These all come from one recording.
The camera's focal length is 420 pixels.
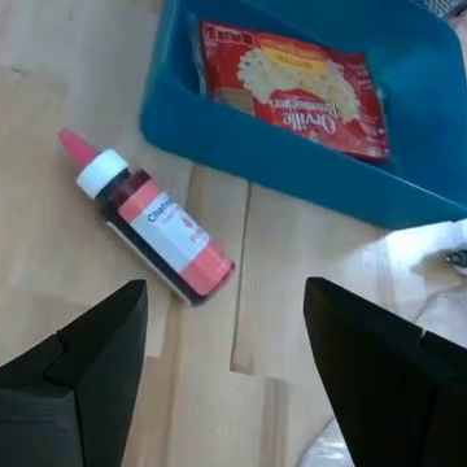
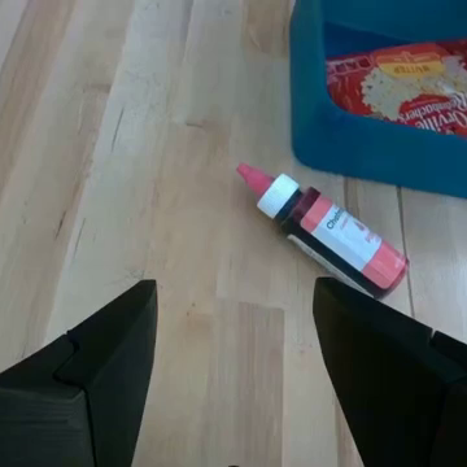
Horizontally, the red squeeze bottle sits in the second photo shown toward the right.
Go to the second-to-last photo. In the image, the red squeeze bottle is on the left.
